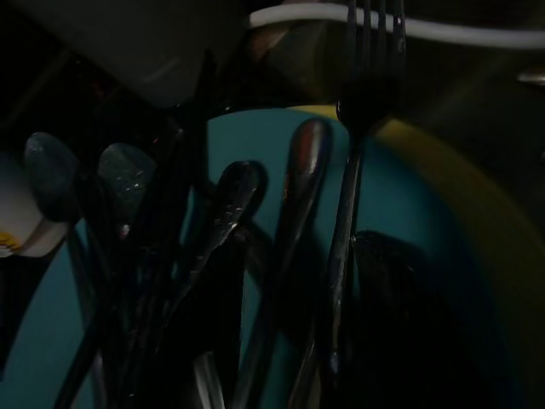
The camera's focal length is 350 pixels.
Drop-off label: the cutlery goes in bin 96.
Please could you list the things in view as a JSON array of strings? ["fork", "spoons", "utensil handles", "teal round-edged item", "yellow round-edged item", "white curved rim"]
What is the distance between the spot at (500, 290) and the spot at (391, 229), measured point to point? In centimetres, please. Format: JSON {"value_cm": 3.0}
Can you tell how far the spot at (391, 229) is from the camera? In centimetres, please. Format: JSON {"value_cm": 9.7}
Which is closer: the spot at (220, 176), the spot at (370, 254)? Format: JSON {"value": "spot at (370, 254)"}
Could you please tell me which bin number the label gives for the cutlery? The label gives bin 96 for the cutlery.
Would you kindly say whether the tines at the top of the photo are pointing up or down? The tines are pointing up.
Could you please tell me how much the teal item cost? The photo can't show that.
